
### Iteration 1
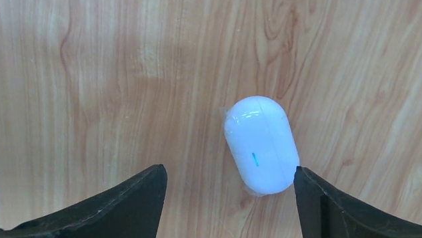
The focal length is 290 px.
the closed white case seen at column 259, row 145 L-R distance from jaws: right: 1.7 centimeters

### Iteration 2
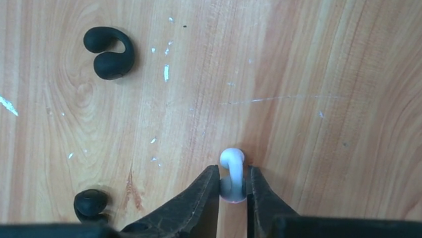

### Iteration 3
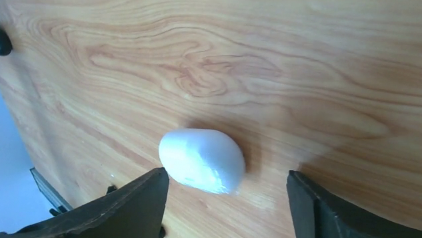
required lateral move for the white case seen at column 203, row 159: left
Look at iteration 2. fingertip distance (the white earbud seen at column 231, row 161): 0.7 centimeters
